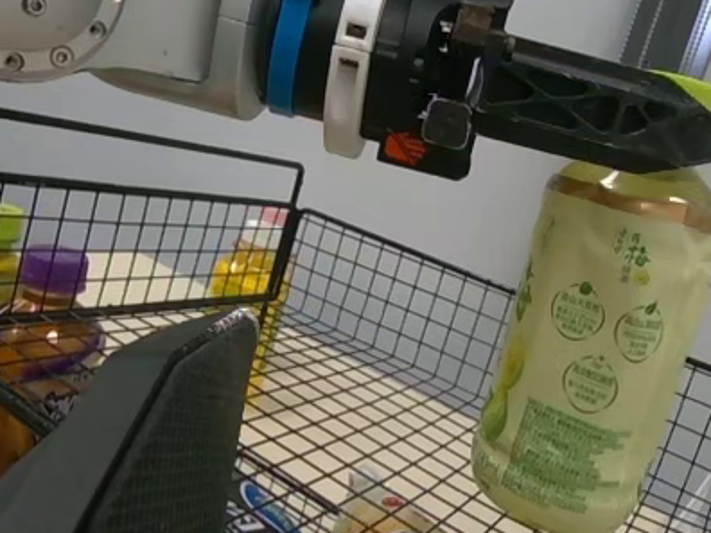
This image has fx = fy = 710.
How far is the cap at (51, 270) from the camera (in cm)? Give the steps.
Physical size: about 3.0 cm
Edges: (22, 270), (87, 270)
Size in pixels = 87 - 22 = 65 px
Depth = focal length * physical size / size in pixels = 710 * 3.0 / 65 = 32.8 cm
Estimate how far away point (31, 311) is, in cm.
33.4
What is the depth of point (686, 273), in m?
0.212
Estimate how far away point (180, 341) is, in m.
0.079
